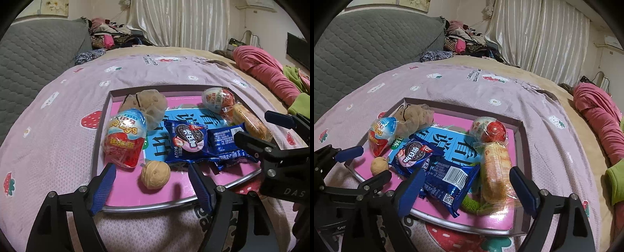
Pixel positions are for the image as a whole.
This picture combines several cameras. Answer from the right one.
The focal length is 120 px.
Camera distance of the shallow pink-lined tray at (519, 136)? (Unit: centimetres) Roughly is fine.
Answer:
24 centimetres
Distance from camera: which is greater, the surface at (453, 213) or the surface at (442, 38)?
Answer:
The surface at (442, 38)
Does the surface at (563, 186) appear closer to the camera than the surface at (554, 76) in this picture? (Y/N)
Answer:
Y
